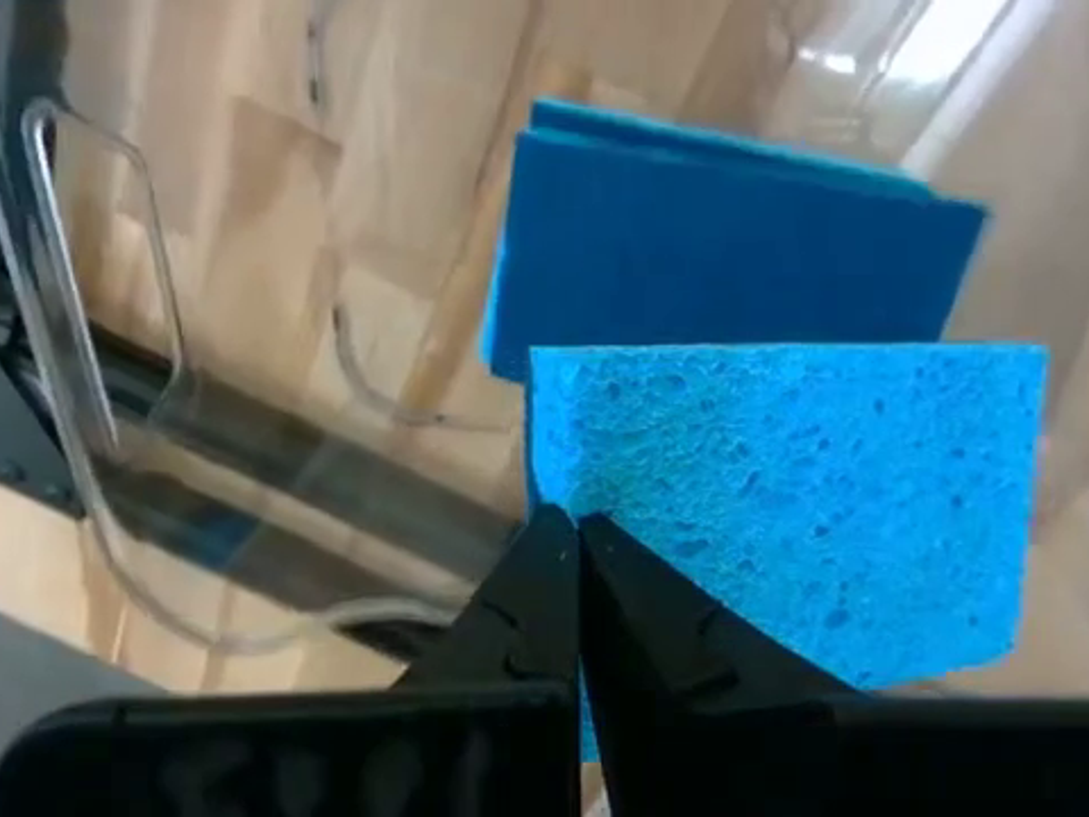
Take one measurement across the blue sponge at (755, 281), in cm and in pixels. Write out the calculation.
True size ≈ 11.3 cm
Edge pixels: (501, 235), (947, 316)
Size in the image = √((947 − 501)² + (316 − 235)²) = 453 px
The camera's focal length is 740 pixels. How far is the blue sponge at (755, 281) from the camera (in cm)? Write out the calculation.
Distance from the camera = focal length × true size ÷ size in the image = 740 × 11.3 ÷ 453 = 18.5 cm
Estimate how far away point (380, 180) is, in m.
0.242
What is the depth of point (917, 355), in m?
0.126
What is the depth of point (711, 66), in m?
0.207
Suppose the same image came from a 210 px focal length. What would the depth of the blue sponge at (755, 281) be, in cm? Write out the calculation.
Distance from the camera = focal length × true size ÷ size in the image = 210 × 11.3 ÷ 453 = 5.2 cm
